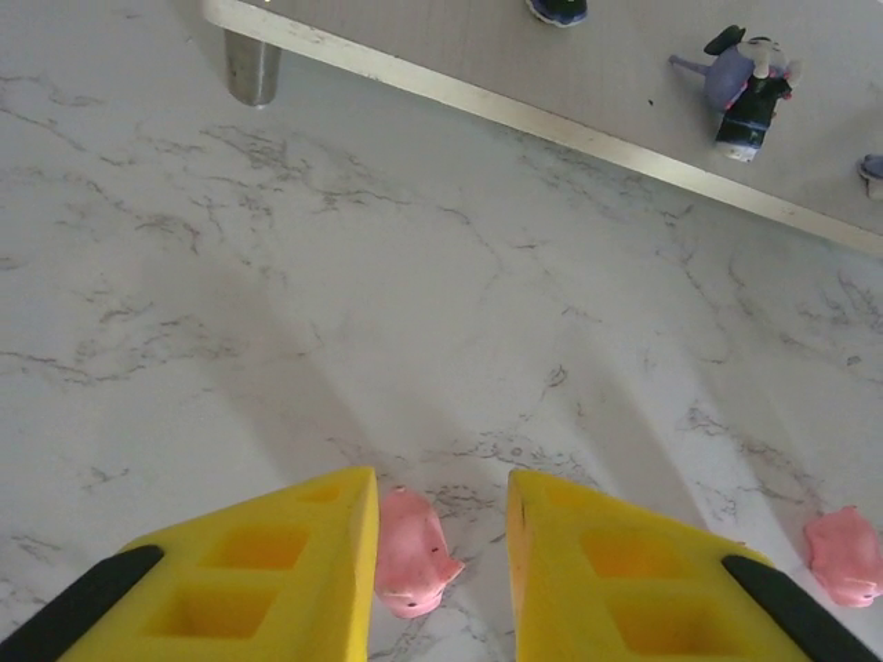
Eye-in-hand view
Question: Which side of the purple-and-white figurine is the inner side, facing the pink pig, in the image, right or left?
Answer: Left

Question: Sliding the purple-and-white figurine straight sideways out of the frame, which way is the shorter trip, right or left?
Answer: Right

